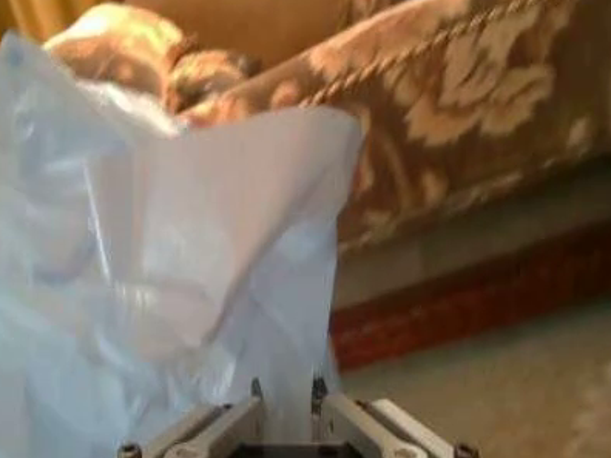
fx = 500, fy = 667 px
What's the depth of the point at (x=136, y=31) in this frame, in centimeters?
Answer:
117.5 centimeters
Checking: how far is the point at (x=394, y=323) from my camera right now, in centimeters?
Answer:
83.3 centimeters
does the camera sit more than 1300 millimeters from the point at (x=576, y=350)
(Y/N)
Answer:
N
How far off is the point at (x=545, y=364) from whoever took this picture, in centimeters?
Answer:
84.4 centimeters
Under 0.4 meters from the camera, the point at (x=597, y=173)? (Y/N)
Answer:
N
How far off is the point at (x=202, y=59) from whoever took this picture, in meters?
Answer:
1.375 meters
